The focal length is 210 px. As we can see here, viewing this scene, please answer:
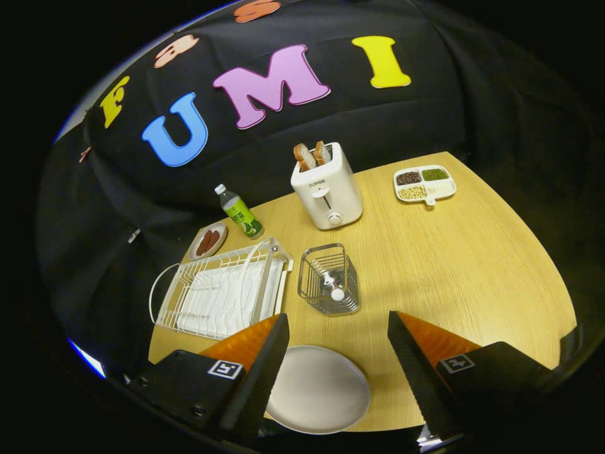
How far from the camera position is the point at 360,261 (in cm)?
36.9

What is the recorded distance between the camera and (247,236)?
650 mm

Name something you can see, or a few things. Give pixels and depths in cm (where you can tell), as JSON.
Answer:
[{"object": "white dish rack", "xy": [222, 291], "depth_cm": 49.0}, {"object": "plate", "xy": [319, 389], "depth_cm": 20.6}, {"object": "toaster", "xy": [328, 188], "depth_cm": 40.4}, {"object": "wire basket", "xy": [329, 280]}, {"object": "table", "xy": [465, 265], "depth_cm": 25.1}, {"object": "green bottle", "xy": [239, 212], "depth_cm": 55.8}]

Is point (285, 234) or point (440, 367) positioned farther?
point (285, 234)

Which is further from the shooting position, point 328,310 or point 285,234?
point 285,234

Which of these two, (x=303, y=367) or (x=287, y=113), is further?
(x=287, y=113)

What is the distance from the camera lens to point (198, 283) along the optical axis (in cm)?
56.9

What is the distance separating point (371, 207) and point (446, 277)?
0.28 metres

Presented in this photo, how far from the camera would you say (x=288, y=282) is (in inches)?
16.30

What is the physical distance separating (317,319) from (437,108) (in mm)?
876

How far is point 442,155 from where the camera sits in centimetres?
52.2

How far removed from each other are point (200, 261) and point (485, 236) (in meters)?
0.69

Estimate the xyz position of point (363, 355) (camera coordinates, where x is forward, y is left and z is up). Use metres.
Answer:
(0.228, -0.077, -0.208)

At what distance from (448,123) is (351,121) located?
1.328 ft

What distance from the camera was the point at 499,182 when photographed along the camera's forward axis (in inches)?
22.01

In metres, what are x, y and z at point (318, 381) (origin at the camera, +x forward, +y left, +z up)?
(0.217, -0.010, -0.255)

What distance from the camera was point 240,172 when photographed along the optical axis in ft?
2.52

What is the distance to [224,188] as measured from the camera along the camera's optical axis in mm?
536
